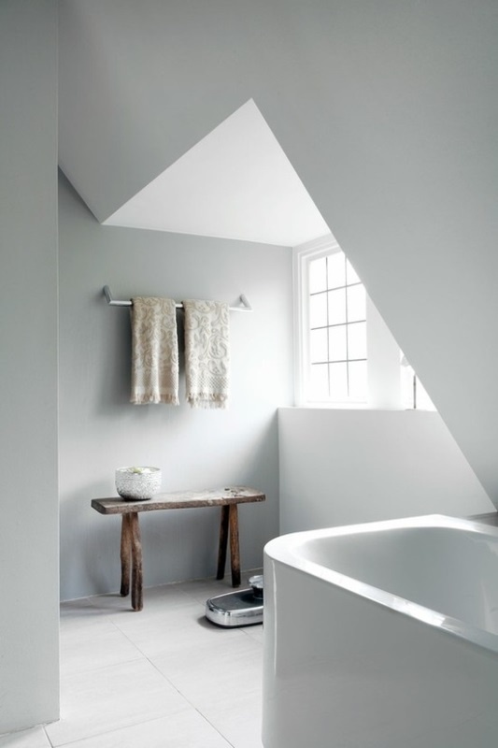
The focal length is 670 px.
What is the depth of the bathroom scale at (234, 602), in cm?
334.2
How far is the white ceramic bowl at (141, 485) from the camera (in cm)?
362.5
